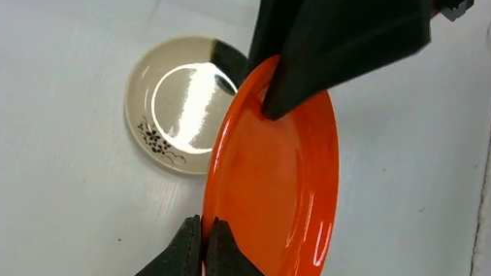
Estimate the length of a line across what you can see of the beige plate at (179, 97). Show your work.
Physical size: about 14.4 cm
Edges: (155, 159), (200, 37)
Size in pixels = sqrt((200 - 155)^2 + (159 - 37)^2) = 130 px
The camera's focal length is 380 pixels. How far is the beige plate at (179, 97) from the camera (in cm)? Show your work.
Distance = focal length * physical size / size in pixels = 380 * 14.4 / 130 = 42.1 cm
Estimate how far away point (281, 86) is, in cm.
17.4
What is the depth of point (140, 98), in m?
0.40
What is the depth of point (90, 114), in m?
0.39
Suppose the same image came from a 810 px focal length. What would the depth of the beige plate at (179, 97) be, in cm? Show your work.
Distance = focal length * physical size / size in pixels = 810 * 14.4 / 130 = 89.7 cm
